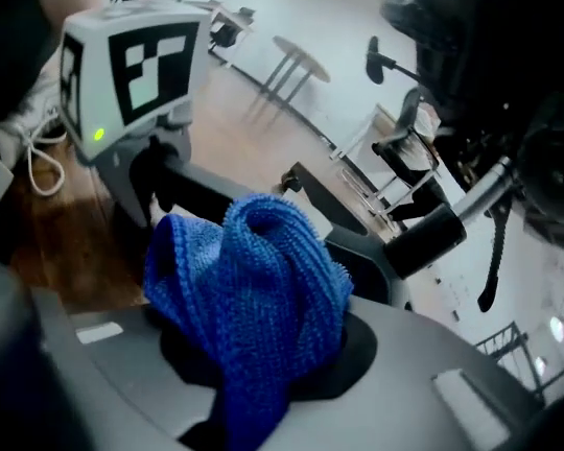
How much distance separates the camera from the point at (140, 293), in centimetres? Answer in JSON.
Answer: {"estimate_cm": 13.1}
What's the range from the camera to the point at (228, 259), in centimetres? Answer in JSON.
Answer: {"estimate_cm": 6.4}
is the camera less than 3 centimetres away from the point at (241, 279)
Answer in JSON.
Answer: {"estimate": false}
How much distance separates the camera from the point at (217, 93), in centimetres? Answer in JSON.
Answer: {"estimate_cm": 67.9}
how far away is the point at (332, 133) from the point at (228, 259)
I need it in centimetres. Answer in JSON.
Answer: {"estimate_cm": 269.5}
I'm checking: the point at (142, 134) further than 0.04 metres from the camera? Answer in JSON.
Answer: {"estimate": true}
